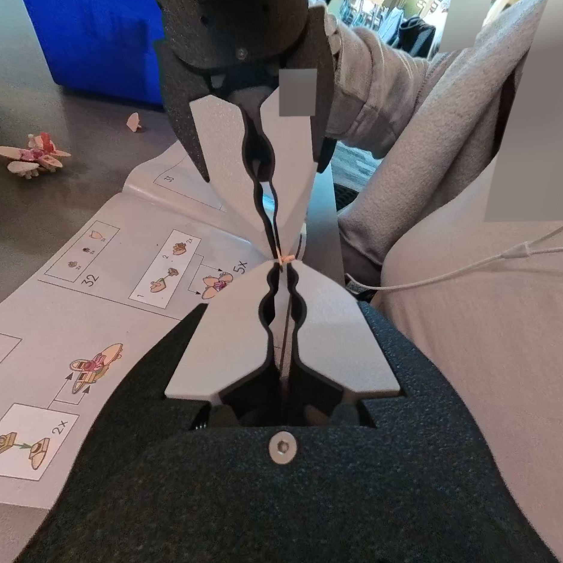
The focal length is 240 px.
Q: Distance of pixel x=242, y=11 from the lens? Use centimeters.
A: ~11.6 cm.
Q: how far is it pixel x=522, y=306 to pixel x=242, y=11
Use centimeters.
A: ~19.1 cm.
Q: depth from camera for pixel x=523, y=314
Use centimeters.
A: ~10.6 cm.
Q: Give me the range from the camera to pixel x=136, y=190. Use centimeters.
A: ~21.7 cm.
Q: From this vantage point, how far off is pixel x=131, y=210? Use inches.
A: ~8.2 in.
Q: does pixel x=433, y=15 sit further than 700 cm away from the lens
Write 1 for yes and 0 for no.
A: 0
